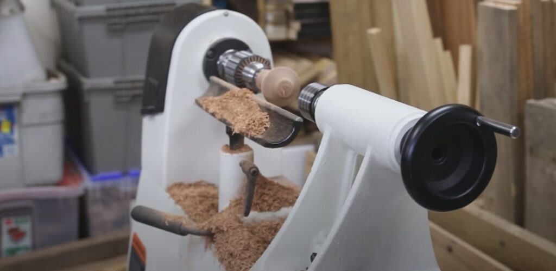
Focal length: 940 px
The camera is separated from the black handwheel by 1.09 m.
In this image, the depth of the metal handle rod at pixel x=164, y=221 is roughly 1.33 m.
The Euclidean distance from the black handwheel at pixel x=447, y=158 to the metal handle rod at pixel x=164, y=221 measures 0.44 m.
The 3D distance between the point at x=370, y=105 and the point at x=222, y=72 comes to 0.37 m.
